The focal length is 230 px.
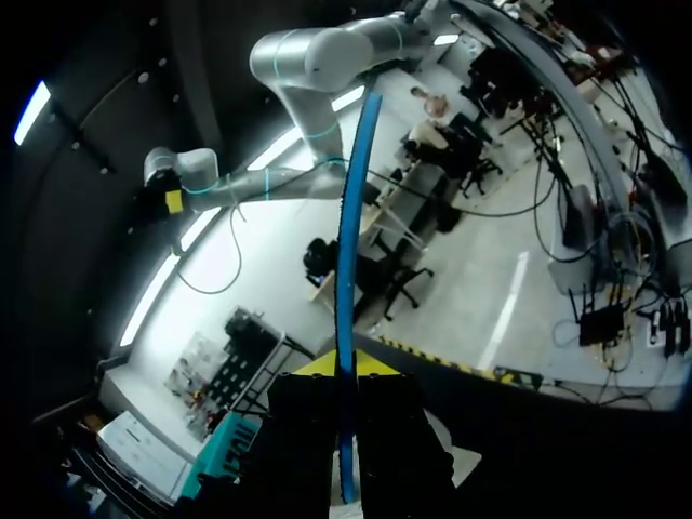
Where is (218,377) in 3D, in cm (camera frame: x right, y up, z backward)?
(-155.5, -136.5, -221.5)

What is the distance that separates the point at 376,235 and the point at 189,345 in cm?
289.3

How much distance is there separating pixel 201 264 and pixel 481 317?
3.33m

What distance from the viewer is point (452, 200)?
118.49 inches

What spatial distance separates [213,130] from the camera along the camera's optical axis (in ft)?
6.65

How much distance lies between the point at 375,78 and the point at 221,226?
14.020 feet

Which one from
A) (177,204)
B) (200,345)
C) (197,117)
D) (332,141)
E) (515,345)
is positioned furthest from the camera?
(200,345)

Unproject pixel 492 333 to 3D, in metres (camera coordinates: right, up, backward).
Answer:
(0.802, -0.375, -1.037)

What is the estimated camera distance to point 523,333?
83.0cm

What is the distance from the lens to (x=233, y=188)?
56.4cm

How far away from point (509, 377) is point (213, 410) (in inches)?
136.20

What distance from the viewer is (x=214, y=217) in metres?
2.94

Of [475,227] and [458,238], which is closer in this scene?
[475,227]

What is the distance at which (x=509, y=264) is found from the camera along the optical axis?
124.3 cm

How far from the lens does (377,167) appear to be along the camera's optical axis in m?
3.65

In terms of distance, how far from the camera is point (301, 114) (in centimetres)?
42.2

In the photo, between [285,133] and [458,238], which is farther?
[285,133]

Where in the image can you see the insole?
(346, 216)
